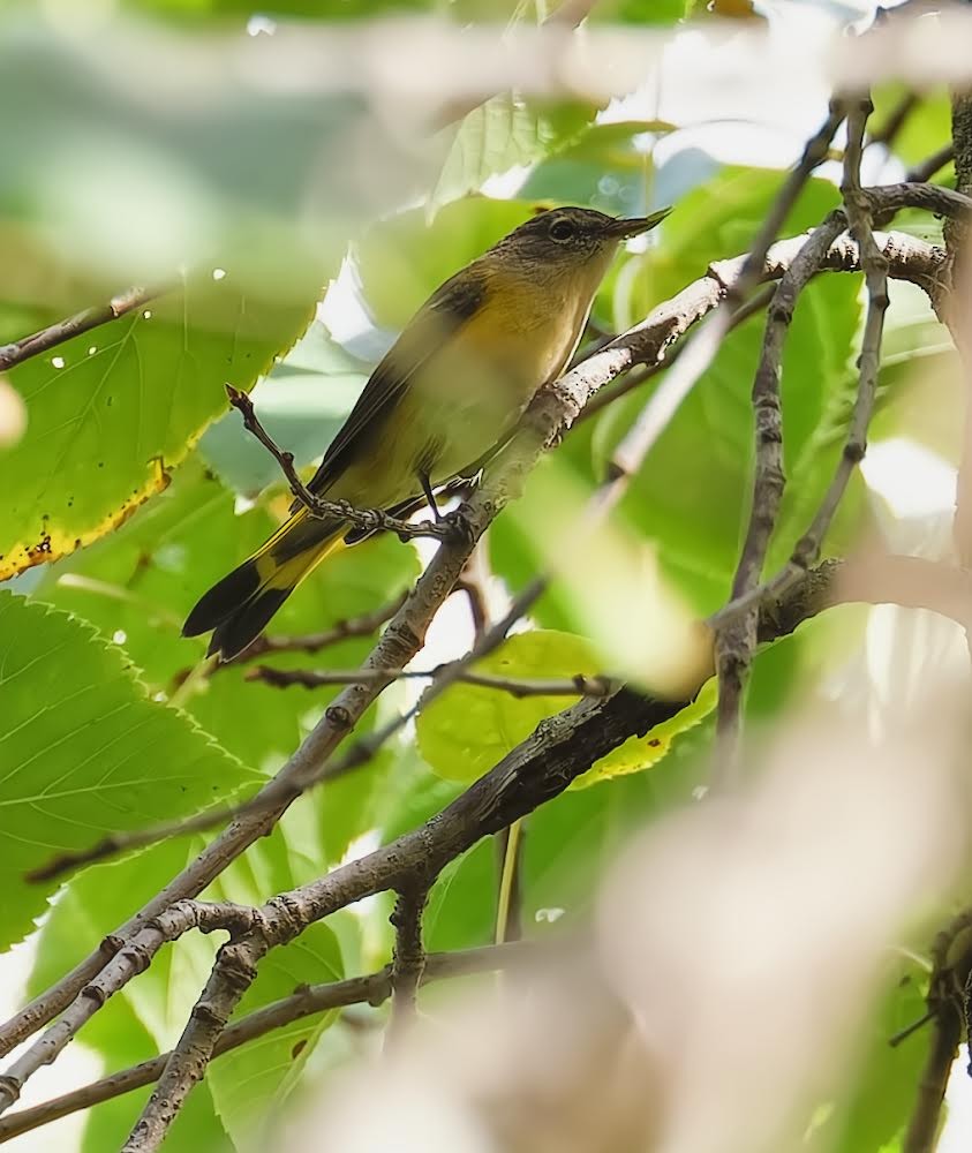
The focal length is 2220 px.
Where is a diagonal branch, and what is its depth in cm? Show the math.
Location: (761, 489)
Opposite edges: (720, 784), (835, 212)
Apparent span = sqrt((835 - 720)^2 + (784 - 212)^2) = 583 px
Real span ≈ 10.4 cm
Distance = focal length * real span / apparent span = 2220 * 10.4 / 583 = 39.6 cm
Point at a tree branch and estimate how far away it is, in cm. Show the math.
Location: (866, 376)
Opposite edges: (778, 593), (871, 104)
Apparent span = sqrt((871 - 778)^2 + (593 - 104)^2) = 498 px
Real span ≈ 9.1 cm
Distance = focal length * real span / apparent span = 2220 * 9.1 / 498 = 40.6 cm
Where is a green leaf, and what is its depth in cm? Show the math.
Location: (513, 717)
Opposite edges: (419, 717), (714, 706)
Apparent span = sqrt((714 - 419)^2 + (717 - 706)^2) = 295 px
Real span ≈ 7.1 cm
Distance = focal length * real span / apparent span = 2220 * 7.1 / 295 = 53.4 cm
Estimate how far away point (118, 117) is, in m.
0.230
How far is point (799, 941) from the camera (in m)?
0.252
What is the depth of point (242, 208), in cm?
23.1
